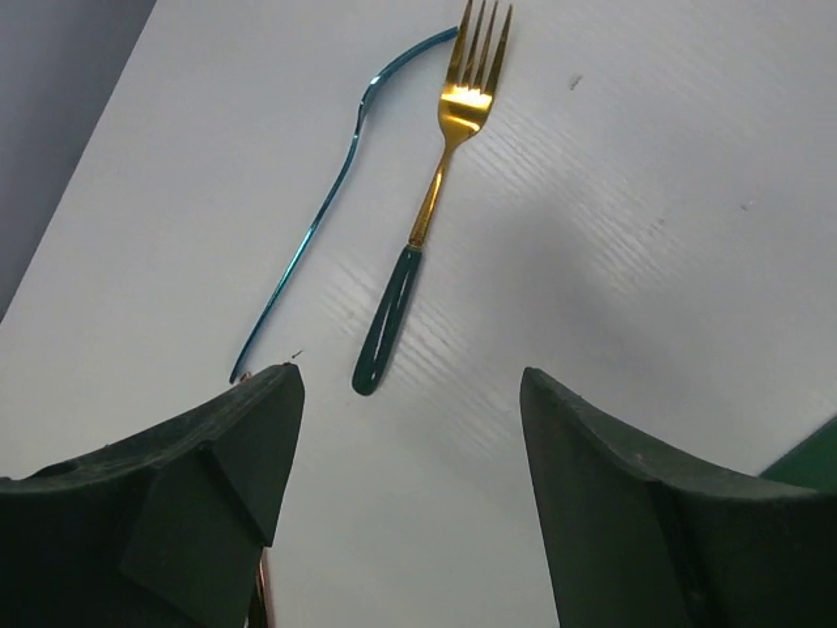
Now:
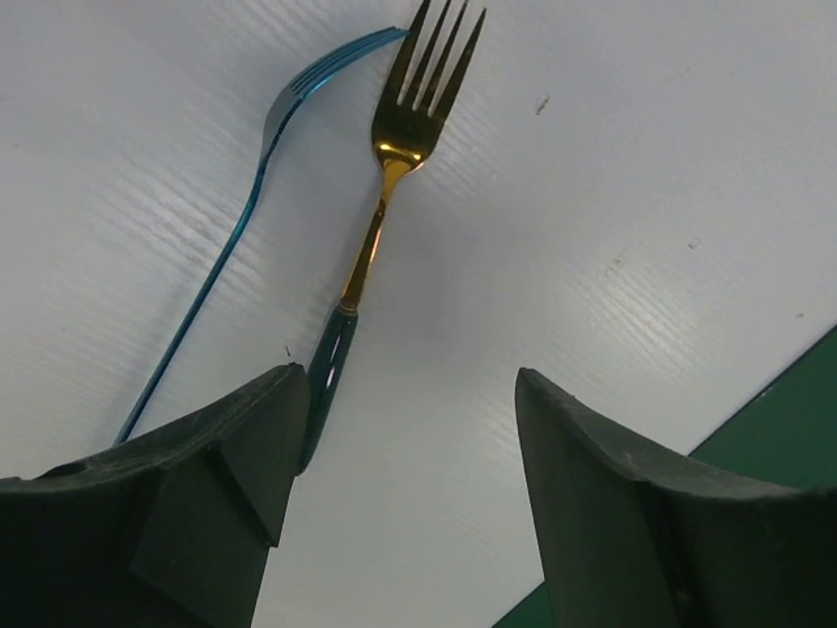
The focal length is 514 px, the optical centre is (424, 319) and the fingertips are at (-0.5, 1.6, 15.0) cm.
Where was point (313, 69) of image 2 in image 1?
[396, 62]
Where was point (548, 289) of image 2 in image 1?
[593, 245]
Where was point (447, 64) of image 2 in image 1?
[489, 51]
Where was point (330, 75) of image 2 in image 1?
[406, 63]
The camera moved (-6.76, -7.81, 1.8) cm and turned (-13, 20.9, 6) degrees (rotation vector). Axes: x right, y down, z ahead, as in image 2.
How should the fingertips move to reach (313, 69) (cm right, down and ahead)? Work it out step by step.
In image 1: (396, 62)
Lens distortion: small
Without the rotation = (396, 62) rotated by (13, -20.9, -6) degrees = (127, -133)
Disparity in y = -133 - 69 = -202 px
Pixels from centre = -133 - 319 = -452 px
Depth = (focal length * move down - pixels from centre * move ahead) / disparity = (514 * (-7.81) - (-452) * 1.8) / (-202) = (-4014.34 - (-813.6)) / (-202) = -3200.74 / (-202) = 15.8 cm
Right of the camera = (x - centre x) * depth / focal length = (313 - 424) * 15.8 / 514 = -3.4 cm
Down from the camera = (y - centre y) * depth / focal length = (69 - 319) * 15.8 / 514 = -7.7 cm
From the fingertips = (right, down, depth) - fingertips = (-3.4, -7.7, 15.8) - (-0.5, 1.6, 15.0) = (-2.9, -9.3, 0.8) cm
Between the fingers? no
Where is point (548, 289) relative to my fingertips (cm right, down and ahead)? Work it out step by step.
In image 1: (593, 245)
Lens distortion: small
Without the rotation = (593, 245) rotated by (13, -20.9, -6) degrees = (389, 117)
Disparity in y = 117 - 289 = -172 px
Pixels from centre = 117 - 319 = -202 px
Depth = (focal length * move down - pixels from centre * move ahead) / disparity = (514 * (-7.81) - (-202) * 1.8) / (-172) = (-4014.34 - (-363.6)) / (-172) = -3650.74 / (-172) = 21.2 cm
Right of the camera = (x - centre x) * depth / focal length = (548 - 424) * 21.2 / 514 = 5.1 cm
Down from the camera = (y - centre y) * depth / focal length = (289 - 319) * 21.2 / 514 = -1.2 cm
From the fingertips = (right, down, depth) - fingertips = (5.1, -1.2, 21.2) - (-0.5, 1.6, 15.0) = (5.6, -2.8, 6.2) cm
Between the fingers? no
